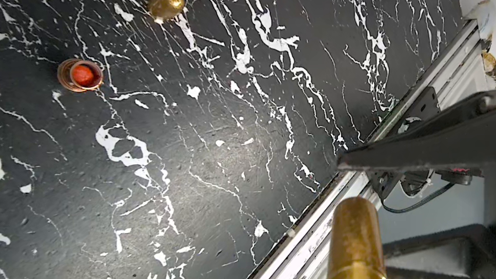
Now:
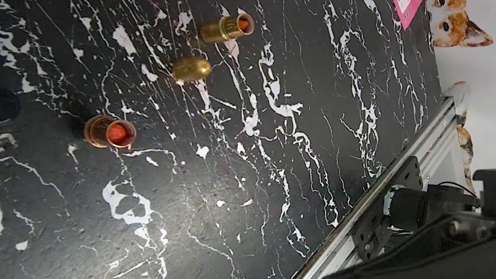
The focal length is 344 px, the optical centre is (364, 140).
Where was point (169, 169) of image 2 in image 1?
[161, 111]
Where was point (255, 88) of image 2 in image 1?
[243, 22]
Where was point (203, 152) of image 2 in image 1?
[194, 92]
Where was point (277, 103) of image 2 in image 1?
[269, 37]
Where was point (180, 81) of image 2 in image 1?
[159, 20]
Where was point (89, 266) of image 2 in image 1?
[95, 205]
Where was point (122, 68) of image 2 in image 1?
[93, 10]
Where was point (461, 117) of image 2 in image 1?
[486, 41]
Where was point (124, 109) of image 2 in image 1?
[104, 52]
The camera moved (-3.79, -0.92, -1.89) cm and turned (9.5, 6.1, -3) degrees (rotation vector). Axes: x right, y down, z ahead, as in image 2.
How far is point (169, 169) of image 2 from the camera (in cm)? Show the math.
Match in image 1: (161, 111)
Lens distortion: small
With the camera's turn undone = (161, 111) rotated by (-9.5, -6.1, 3) degrees = (109, 156)
Shift in x = 109 - 169 = -60 px
Pixels from centre = 109 - 364 = -255 px
Depth = (focal length * move right - pixels from centre * move ahead) / shift = (344 * (-3.79) - (-255) * (-1.89)) / (-60) = (-1303.76 - 481.95) / (-60) = -1785.71 / (-60) = 29.8 cm
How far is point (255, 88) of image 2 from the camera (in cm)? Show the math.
Match in image 1: (243, 22)
Lens distortion: small, but non-square pixels can throw off triangulation
Depth by eye ≈ 35.6 cm
